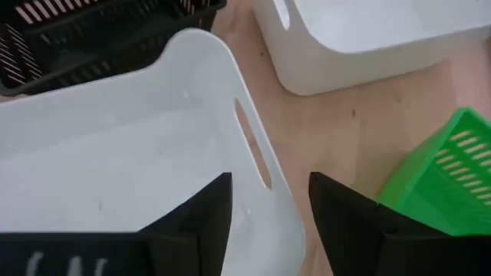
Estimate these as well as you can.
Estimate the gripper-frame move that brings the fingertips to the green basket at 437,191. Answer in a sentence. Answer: Move the gripper 14.9 cm right, 5.8 cm down and 8.1 cm forward.
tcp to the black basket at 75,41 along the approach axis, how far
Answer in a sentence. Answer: Counting only the direction the gripper points, the black basket at 75,41 is ahead of the jaw tips by 13.6 cm.
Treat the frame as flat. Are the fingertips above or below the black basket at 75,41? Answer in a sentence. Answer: In the frame, the fingertips are below the black basket at 75,41.
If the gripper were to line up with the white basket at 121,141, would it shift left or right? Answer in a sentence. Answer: In this image, the white basket at 121,141 sits on the gripper's left.
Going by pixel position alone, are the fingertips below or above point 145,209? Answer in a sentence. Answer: In the picture, the fingertips are above point 145,209.
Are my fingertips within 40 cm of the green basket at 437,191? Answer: yes
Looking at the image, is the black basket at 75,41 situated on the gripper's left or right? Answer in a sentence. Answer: To reach the black basket at 75,41, the hand has to go left.
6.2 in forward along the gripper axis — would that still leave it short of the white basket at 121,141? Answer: no
